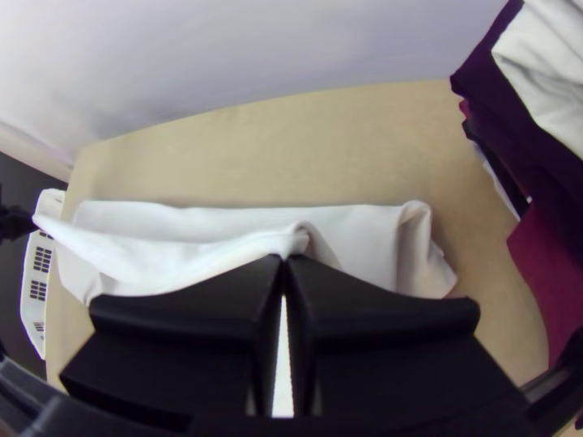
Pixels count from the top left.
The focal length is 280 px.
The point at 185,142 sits 14.6 inches from the camera.
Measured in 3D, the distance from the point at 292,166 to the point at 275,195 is 1.4 inches.
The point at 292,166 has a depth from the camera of 11.0 inches.
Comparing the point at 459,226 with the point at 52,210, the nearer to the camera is the point at 459,226.
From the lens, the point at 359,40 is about 10.5 inches away.
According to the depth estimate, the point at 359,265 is 8.0 inches from the camera.
